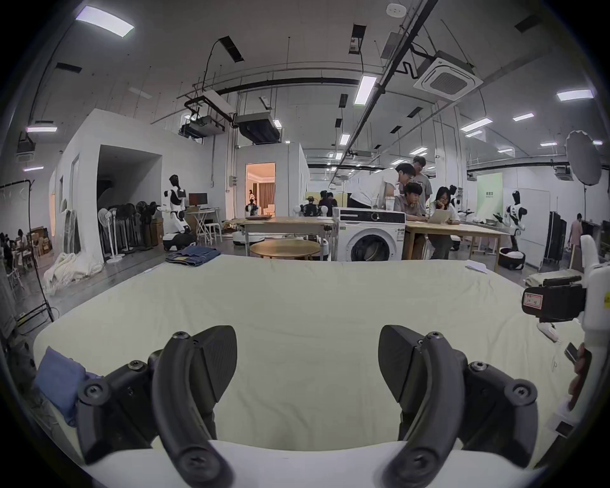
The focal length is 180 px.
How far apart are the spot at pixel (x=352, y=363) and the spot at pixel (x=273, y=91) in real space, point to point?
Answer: 732 cm
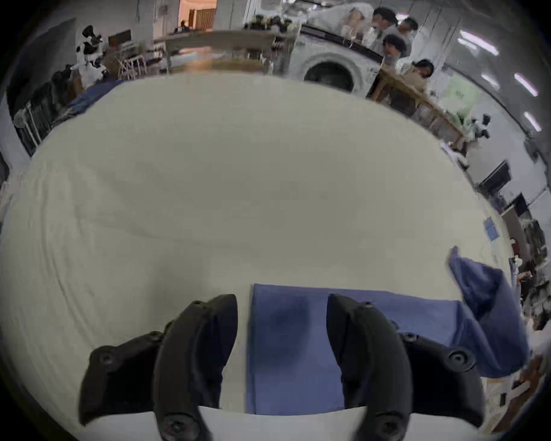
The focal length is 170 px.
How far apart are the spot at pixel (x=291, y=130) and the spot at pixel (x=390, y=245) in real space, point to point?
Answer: 23 cm
